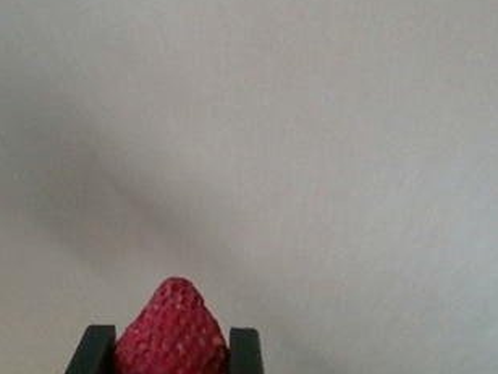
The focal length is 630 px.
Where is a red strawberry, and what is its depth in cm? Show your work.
Location: (170, 352)
Opposite edges: (113, 361), (228, 361)
Span in the image = 228 - 113 = 115 px
True span ~ 2.6 cm
Distance from the camera = focal length * true span / span in the image = 630 * 2.6 / 115 = 14.2 cm
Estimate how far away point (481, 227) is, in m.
0.229
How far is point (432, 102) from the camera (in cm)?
22.6
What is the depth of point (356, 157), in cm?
22.9
